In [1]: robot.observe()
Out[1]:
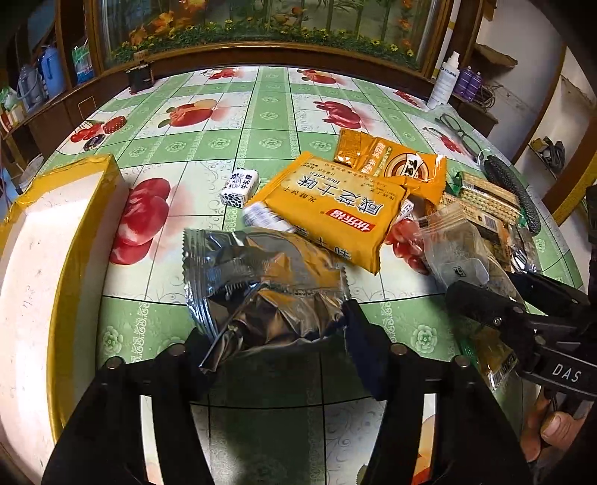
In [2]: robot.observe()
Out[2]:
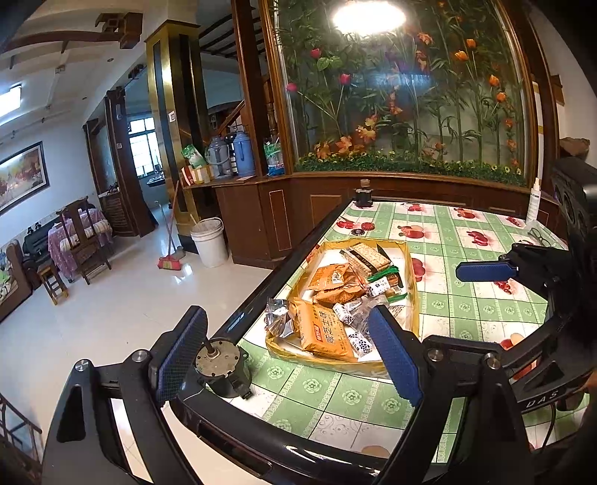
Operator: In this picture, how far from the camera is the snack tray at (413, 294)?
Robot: 11.8 inches or so.
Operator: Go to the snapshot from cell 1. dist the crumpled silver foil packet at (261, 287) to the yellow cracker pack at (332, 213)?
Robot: Close to 2.7 inches.
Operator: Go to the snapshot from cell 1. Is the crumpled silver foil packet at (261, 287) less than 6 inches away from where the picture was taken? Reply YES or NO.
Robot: YES
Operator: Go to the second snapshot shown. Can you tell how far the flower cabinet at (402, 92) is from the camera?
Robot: Roughly 41.7 inches.
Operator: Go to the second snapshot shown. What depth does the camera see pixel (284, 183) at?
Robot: Looks like 64.2 inches.
